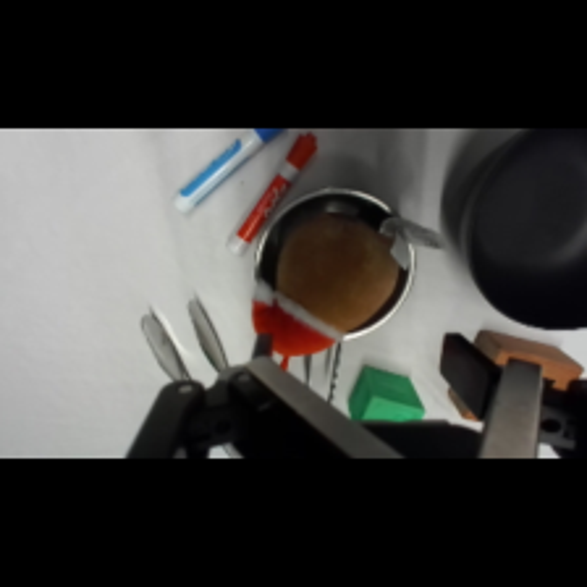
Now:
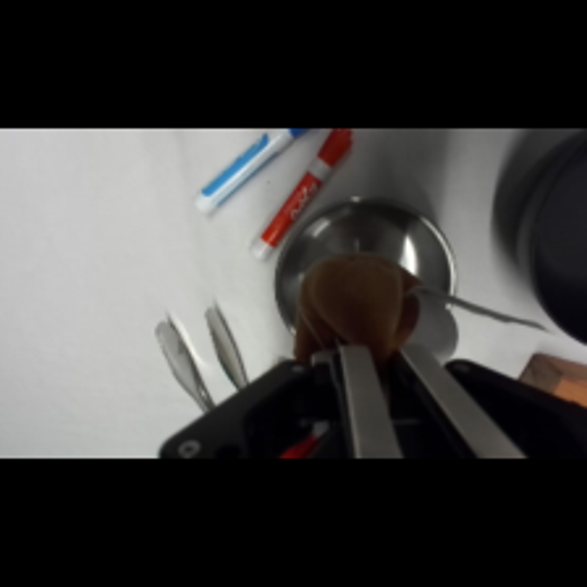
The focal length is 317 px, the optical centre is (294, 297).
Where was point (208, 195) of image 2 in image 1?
[186, 195]
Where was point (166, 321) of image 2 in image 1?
[149, 314]
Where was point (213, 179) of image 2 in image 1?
[191, 181]
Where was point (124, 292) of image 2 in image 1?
[107, 288]
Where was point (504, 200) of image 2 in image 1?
[449, 197]
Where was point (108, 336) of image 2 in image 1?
[92, 331]
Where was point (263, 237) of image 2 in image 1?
[239, 233]
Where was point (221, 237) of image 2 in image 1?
[199, 234]
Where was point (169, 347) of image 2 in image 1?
[153, 338]
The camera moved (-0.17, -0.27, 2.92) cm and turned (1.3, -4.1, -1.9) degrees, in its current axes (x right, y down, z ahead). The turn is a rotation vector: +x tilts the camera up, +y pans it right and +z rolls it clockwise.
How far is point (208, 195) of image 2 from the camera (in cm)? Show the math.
Same point in image 1: (186, 195)
Lens distortion: small
Without the rotation = (186, 195) rotated by (-1.3, 4.1, 1.9) degrees = (215, 202)
Parallax in x = 215 - 208 = 7 px, too small to triangulate
Estimated depth ≈ 25.9 cm
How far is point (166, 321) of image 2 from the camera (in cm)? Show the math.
Same point in image 1: (149, 314)
Lens distortion: small
Without the rotation = (149, 314) rotated by (-1.3, 4.1, 1.9) degrees = (175, 316)
Parallax in x = 175 - 166 = 9 px, too small to triangulate
Estimated depth ≈ 32.5 cm
